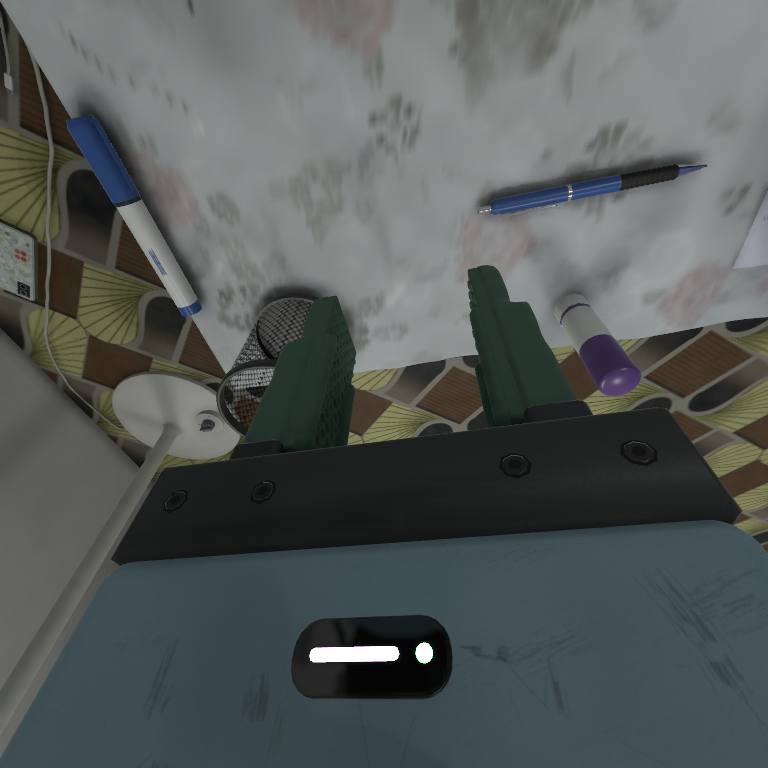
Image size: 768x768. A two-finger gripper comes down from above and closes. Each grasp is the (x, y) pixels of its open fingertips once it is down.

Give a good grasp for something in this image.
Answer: [[582, 211], [588, 159]]

